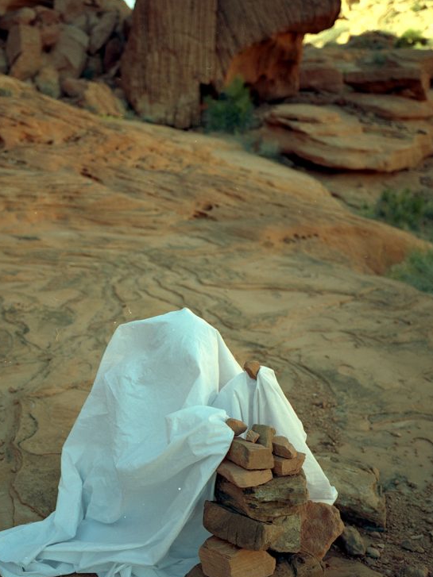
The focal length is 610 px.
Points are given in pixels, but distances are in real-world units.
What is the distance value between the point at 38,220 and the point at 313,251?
3302 millimetres

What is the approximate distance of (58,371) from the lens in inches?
168

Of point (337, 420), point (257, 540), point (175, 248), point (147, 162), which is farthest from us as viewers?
point (147, 162)

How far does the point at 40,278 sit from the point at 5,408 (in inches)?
80.7

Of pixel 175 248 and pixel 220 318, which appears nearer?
pixel 220 318

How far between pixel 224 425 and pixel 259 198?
6.59 m

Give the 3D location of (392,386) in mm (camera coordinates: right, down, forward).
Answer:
(1267, 714, 4439)

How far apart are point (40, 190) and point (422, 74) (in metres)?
10.9

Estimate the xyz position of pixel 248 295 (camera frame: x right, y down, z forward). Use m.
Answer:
(0.31, 0.07, 5.99)

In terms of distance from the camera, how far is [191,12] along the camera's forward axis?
12992mm

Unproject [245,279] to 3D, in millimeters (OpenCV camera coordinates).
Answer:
(299, -86, 6315)

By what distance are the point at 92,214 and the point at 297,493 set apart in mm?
5526

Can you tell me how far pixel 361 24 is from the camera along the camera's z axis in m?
23.5

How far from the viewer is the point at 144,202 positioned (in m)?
7.60

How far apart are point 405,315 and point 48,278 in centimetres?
332

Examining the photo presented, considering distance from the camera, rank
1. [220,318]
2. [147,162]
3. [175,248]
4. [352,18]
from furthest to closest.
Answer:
1. [352,18]
2. [147,162]
3. [175,248]
4. [220,318]

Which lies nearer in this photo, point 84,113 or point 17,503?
point 17,503

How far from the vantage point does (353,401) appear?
4.22 metres

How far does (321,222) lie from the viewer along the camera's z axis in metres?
8.22

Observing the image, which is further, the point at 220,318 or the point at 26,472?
the point at 220,318

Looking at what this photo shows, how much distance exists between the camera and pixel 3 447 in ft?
11.2

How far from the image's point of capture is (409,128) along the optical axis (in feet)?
45.9

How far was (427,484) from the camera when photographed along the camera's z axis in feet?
10.8
